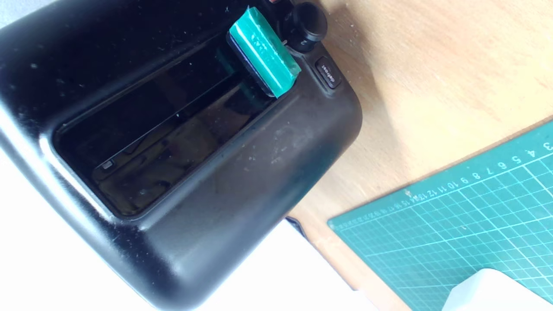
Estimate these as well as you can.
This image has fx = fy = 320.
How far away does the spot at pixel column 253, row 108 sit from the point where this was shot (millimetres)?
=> 217 mm.
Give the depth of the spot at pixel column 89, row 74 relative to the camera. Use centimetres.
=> 17.5 cm.
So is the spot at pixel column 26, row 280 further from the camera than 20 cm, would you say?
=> Yes.
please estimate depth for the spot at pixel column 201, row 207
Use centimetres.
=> 19.1 cm.
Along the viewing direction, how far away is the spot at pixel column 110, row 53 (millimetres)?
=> 182 mm.
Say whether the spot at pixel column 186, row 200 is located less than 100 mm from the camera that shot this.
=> No.
